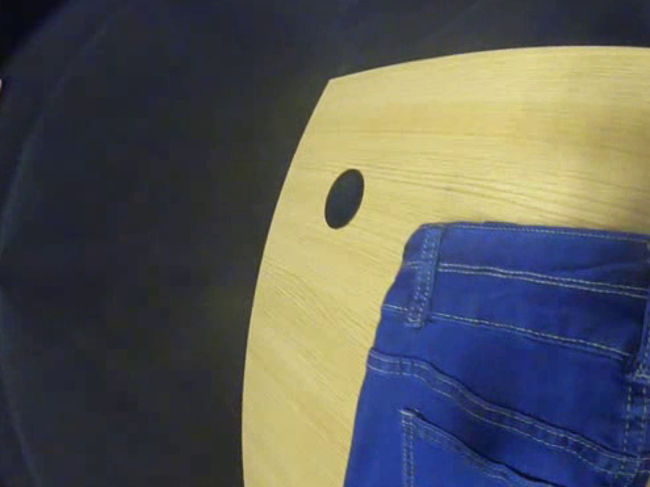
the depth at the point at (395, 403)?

About 22.8 centimetres.

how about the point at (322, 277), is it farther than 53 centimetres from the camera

No.

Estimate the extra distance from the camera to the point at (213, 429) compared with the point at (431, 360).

About 26.9 centimetres.

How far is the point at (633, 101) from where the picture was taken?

About 16.7 centimetres.

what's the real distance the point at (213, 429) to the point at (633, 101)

About 55.9 centimetres.

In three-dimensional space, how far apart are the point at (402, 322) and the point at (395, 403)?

About 5.5 centimetres.

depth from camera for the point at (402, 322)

About 23.8 centimetres.

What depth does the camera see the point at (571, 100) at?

About 20.1 centimetres.

